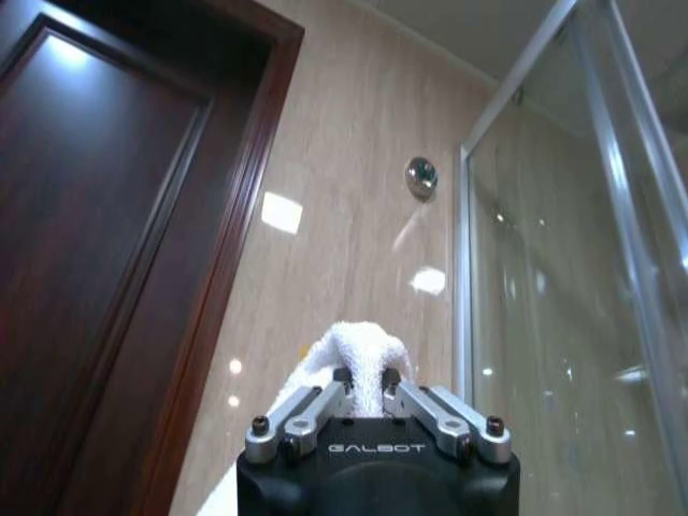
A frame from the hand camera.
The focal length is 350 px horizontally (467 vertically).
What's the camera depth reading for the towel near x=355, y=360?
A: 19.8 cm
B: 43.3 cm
A
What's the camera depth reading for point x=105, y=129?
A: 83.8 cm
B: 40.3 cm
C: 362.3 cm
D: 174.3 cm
A
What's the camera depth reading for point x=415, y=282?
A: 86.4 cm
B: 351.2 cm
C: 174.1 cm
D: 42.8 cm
A
